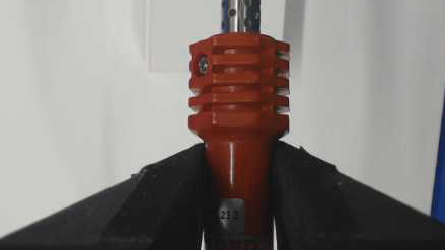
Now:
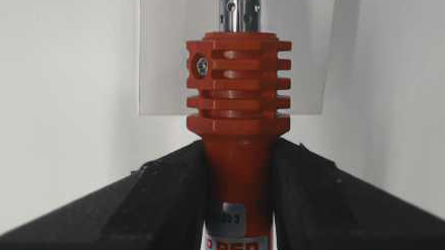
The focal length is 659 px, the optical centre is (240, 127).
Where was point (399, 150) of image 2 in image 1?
[342, 96]
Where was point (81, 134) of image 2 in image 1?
[101, 81]
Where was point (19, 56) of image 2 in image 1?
[57, 20]
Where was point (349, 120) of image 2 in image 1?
[302, 72]
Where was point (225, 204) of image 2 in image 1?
moved
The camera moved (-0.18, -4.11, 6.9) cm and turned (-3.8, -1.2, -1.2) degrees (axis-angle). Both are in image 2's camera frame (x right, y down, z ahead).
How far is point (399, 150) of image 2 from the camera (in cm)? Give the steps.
In image 1: (342, 96)
Lens distortion: small
With the camera's turn undone = (342, 96) rotated by (3.8, 1.2, 1.2) degrees = (358, 54)
Parallax in y = 54 − 150 = -96 px
Pixels from centre = 54 − 127 = -73 px
Depth = (focal length × move down − pixels from centre × move ahead) / parallax = (659 × (-4.11) − (-73) × 6.9) / (-96) = (-2708.49 − (-503.7)) / (-96) = -2204.79 / (-96) = 23.0 cm
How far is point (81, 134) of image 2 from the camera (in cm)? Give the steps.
In image 1: (101, 81)
Lens distortion: small
With the camera's turn undone = (101, 81) rotated by (3.8, 1.2, 1.2) degrees = (116, 34)
Parallax in y = 34 − 134 = -100 px
Pixels from centre = 34 − 127 = -93 px
Depth = (focal length × move down − pixels from centre × move ahead) / parallax = (659 × (-4.11) − (-93) × 6.9) / (-100) = (-2708.49 − (-641.7)) / (-100) = -2066.79 / (-100) = 20.7 cm
